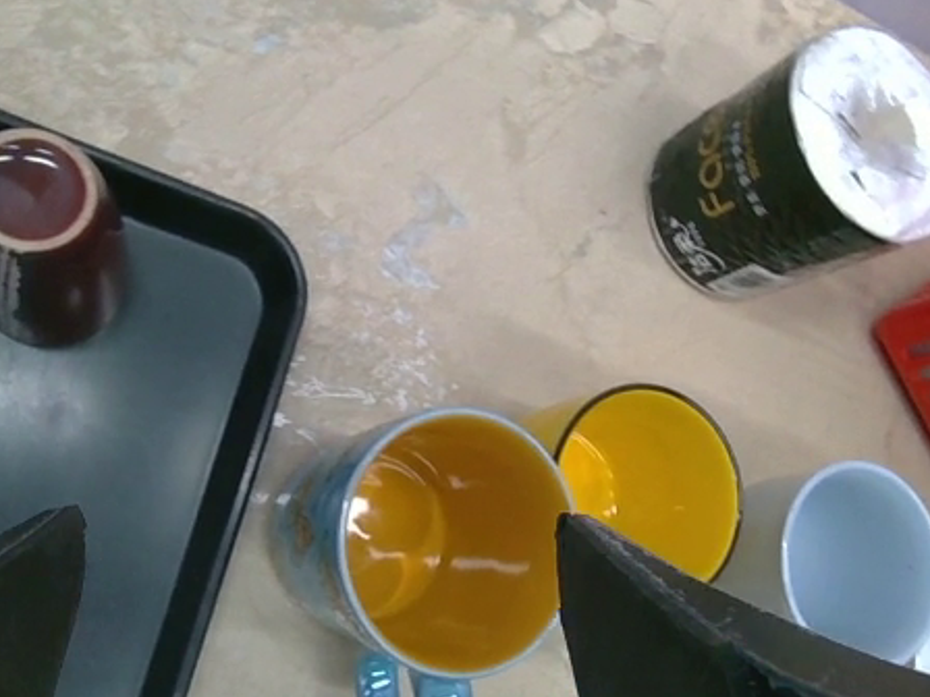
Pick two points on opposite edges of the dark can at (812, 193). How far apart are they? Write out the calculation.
Physical span: about 9.2 cm
Edge pixels: (770, 72), (837, 263)
Apparent span = sqrt((837 - 770)^2 + (263 - 72)^2) = 202 px
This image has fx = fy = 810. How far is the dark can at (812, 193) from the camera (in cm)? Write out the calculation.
Depth = focal length * physical span / apparent span = 810 * 9.2 / 202 = 36.9 cm
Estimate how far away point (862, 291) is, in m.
0.474
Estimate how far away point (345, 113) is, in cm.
39.2
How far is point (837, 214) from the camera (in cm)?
34.1
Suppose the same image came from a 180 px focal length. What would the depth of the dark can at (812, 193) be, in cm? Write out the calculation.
Depth = focal length * physical span / apparent span = 180 * 9.2 / 202 = 8.2 cm
